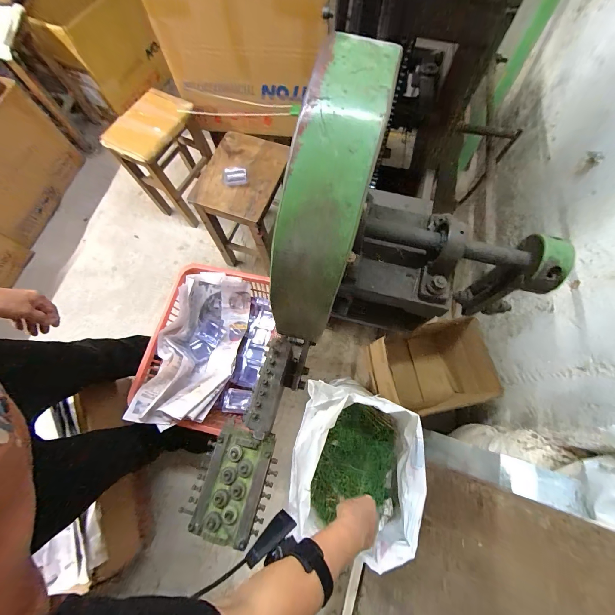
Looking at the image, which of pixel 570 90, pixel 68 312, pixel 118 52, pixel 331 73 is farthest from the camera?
pixel 118 52

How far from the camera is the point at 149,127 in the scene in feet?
3.629

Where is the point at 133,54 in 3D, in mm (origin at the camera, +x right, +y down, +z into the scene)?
(-993, -1446, 1642)

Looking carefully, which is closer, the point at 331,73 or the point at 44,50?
the point at 331,73

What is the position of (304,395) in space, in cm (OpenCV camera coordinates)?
(-1.3, 35.4, 116.0)

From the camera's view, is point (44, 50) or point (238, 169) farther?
point (44, 50)

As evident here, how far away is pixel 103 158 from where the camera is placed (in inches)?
70.56

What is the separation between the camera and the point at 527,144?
102.9cm

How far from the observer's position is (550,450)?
2.356 feet

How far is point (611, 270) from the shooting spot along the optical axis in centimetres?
64.7

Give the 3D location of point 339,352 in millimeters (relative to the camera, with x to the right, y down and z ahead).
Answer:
(136, 195, 1231)

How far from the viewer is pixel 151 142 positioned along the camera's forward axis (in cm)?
108.2

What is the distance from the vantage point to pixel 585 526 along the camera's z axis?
51.2 centimetres

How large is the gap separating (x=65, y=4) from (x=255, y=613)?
2.315m

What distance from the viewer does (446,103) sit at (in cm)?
86.6

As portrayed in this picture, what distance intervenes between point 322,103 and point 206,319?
2.822ft

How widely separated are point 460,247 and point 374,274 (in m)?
0.117

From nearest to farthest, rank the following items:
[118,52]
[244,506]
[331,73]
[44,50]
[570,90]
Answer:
[331,73] < [244,506] < [570,90] < [44,50] < [118,52]

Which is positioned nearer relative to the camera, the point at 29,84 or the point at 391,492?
the point at 391,492

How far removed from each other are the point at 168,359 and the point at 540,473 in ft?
3.356

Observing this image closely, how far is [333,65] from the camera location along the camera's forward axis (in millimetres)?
235

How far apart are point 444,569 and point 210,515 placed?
626mm

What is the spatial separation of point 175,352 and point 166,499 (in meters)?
0.581
